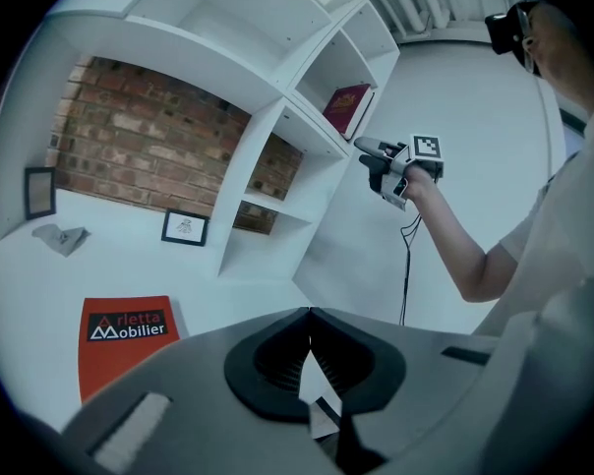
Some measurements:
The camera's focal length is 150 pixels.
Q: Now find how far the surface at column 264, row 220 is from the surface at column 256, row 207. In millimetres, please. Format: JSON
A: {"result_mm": 83}
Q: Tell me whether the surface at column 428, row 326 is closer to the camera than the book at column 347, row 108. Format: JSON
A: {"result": false}
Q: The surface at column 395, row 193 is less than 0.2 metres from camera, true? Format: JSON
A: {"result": false}
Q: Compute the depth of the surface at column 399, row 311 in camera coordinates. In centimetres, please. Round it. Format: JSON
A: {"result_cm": 57}
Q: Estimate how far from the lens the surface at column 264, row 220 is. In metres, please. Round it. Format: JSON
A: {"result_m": 0.74}
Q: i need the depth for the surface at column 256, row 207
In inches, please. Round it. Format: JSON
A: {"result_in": 27}
